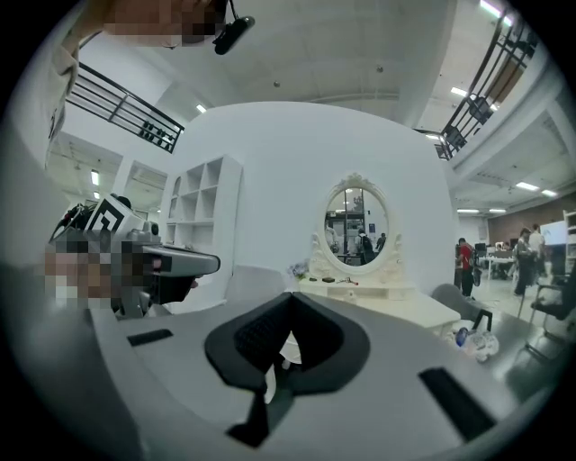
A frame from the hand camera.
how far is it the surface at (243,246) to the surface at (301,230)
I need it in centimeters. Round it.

Roughly 57 cm.

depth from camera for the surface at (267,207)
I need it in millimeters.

It's about 1160 mm away.

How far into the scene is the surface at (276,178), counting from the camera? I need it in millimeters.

The depth is 1164 mm.

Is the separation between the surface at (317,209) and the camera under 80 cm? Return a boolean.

false

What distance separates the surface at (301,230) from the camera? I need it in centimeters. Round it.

I'd say 102 cm.

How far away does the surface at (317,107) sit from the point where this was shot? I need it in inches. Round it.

The depth is 45 in.

